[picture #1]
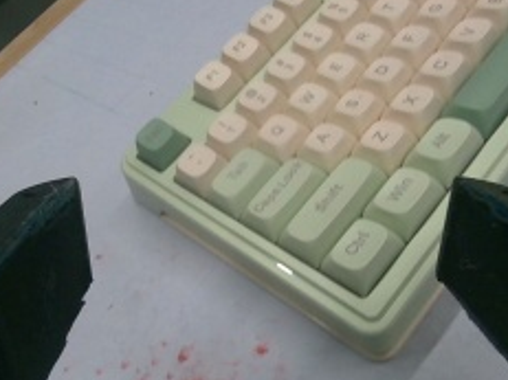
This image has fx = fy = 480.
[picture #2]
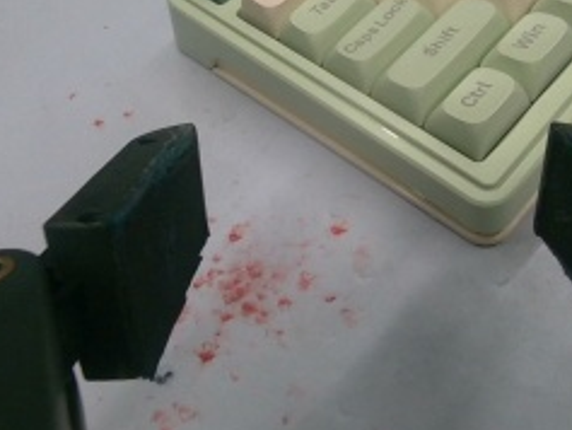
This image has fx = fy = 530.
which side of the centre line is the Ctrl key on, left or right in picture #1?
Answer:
right
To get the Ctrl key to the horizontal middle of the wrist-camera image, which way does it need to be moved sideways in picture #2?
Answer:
left
